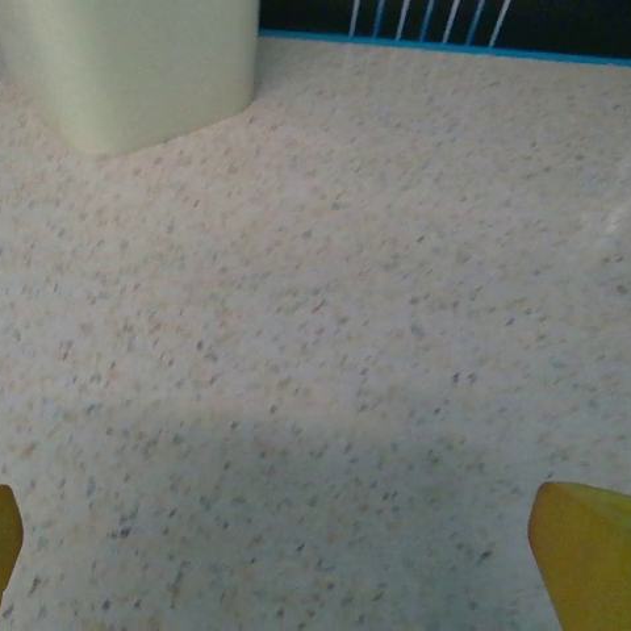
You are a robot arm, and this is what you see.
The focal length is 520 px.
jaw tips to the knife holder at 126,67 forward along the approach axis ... 0.198 m.
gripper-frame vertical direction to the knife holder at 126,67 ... Up.
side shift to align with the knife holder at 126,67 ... Left 0.067 m.
